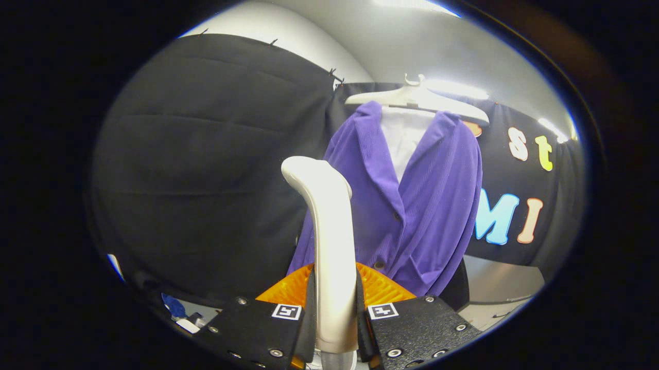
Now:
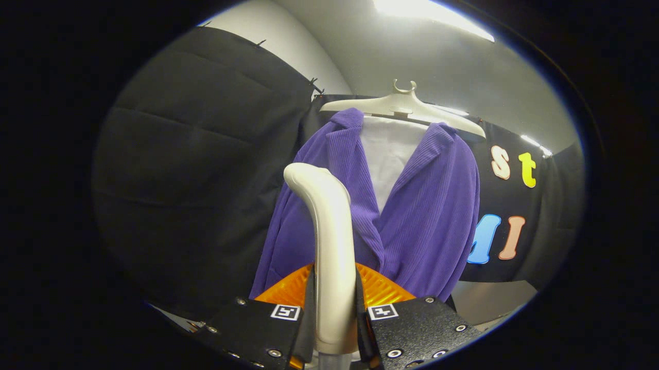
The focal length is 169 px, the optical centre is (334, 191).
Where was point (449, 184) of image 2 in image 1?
[452, 161]
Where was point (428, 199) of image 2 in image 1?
[435, 173]
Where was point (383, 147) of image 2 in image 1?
[399, 132]
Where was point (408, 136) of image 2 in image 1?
[418, 123]
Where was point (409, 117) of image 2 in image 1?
[419, 106]
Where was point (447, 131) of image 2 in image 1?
[450, 118]
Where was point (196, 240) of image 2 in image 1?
[236, 223]
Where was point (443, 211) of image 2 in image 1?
[448, 183]
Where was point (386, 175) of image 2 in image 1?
[402, 155]
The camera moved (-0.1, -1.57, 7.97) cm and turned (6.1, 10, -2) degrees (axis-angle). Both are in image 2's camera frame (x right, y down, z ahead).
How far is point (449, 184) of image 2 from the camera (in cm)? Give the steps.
Same point in image 1: (452, 161)
Lens distortion: too large to triangulate
Depth ≈ 21.2 cm
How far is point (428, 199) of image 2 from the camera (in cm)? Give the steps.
Same point in image 1: (435, 173)
Lens distortion: too large to triangulate
Depth ≈ 22.0 cm
